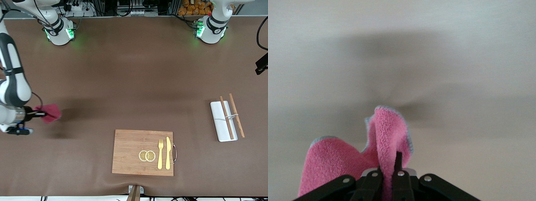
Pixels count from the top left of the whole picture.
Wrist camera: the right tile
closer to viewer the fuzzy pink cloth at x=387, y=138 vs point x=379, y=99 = the fuzzy pink cloth at x=387, y=138
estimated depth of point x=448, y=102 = 24.4 cm
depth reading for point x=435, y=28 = 20.9 cm
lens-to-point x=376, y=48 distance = 23.0 cm
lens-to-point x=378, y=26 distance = 21.8 cm
